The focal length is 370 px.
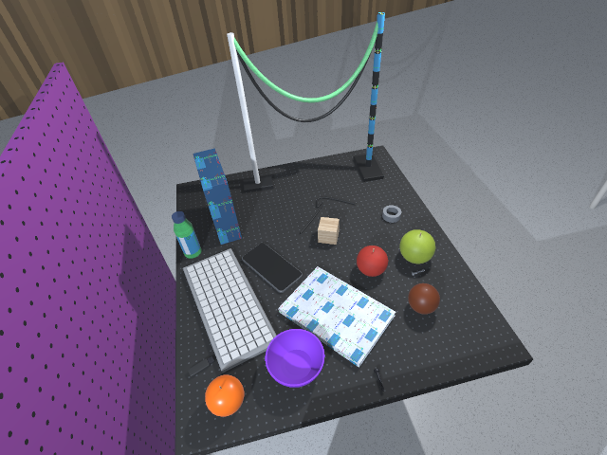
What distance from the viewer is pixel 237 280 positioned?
896 millimetres

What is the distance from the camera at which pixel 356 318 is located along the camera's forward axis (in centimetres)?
80.6

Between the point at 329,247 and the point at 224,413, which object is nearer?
the point at 224,413

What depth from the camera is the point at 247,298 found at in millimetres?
858

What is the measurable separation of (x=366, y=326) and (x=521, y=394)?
92.6 cm

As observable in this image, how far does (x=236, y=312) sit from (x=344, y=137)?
1.94 m

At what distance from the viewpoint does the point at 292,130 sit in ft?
8.68

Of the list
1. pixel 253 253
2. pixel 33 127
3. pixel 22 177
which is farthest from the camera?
pixel 253 253

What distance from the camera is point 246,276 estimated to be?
923mm

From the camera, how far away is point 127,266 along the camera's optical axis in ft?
3.39

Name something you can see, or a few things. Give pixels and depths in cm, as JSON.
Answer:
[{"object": "book", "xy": [338, 315], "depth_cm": 81.5}, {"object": "keyboard", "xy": [229, 309], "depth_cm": 84.0}, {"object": "phone", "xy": [272, 267], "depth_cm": 92.7}, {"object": "bottle", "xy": [186, 235], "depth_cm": 91.5}]

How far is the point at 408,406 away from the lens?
4.349 ft

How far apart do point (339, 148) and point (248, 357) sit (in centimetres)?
190.3

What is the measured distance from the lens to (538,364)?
4.600 ft

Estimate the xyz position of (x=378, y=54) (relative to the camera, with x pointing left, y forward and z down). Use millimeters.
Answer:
(-188, 928, -432)

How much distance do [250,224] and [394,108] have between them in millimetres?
2107

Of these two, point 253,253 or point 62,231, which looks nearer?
point 62,231

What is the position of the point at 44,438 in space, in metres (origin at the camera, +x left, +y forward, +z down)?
(0.385, 0.552, 0.314)
